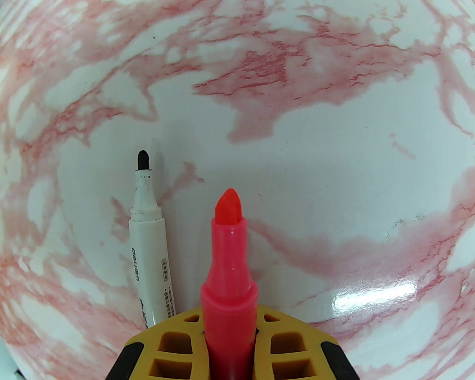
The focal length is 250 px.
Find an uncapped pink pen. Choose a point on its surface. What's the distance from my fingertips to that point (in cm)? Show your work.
Where the fingertips would meet: at (217, 306), depth ≈ 9.2 cm
Uncapped pink pen: at (229, 267), depth ≈ 5.5 cm
Ahead = object depth - fingertip depth = 5.5 - 9.2 = -3.7 cm
Right of the fingertips ≈ 0.5 cm
Down from the fingertips ≈ -2.8 cm
Total distance = √(ahead² + right² + down²) = √((-3.7)² + 0.5² + (-2.8)²) = 4.7 cm
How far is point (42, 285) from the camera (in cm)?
12.6
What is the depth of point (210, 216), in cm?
9.8
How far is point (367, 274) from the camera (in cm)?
8.7
